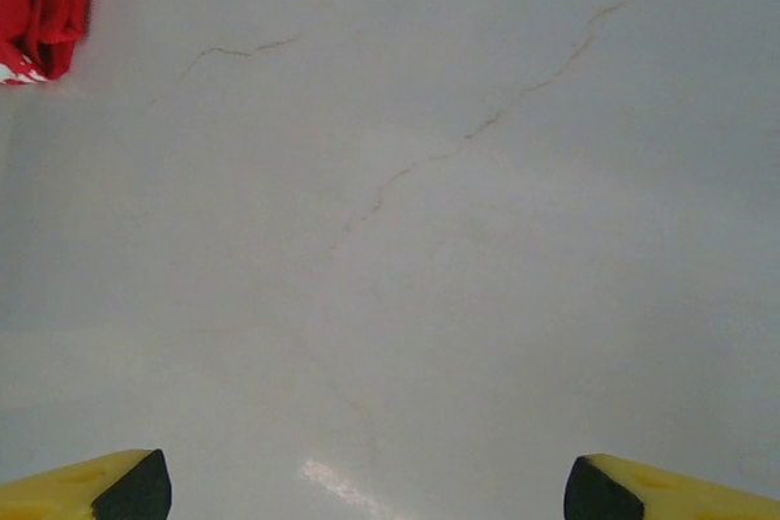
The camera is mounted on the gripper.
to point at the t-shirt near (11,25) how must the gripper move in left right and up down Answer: Just 240 mm to the left and 80 mm up.
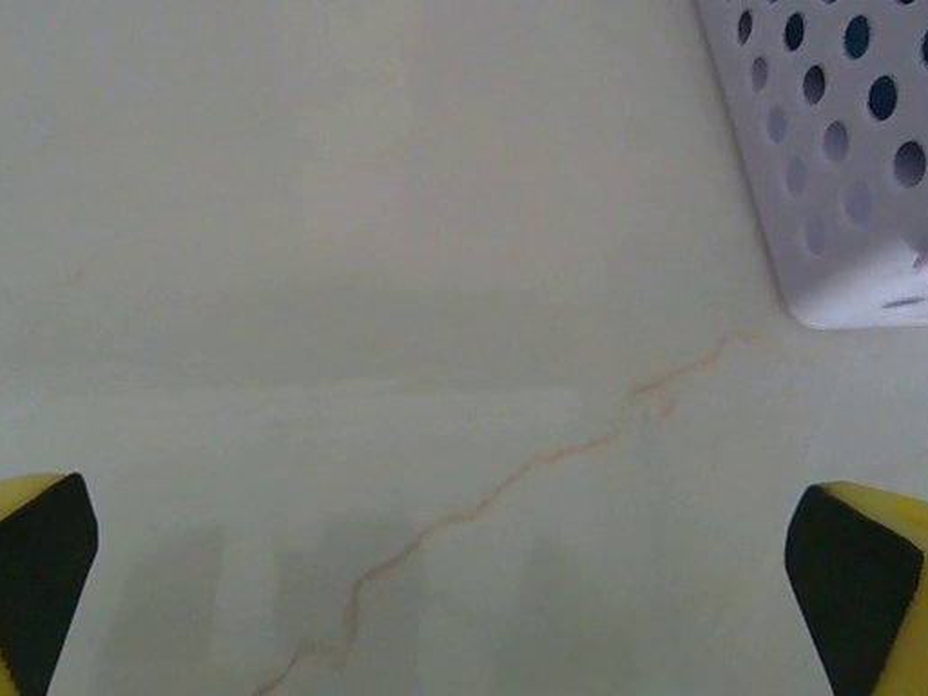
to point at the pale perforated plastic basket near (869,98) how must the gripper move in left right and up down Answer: Just 86 mm to the right and 38 mm up.
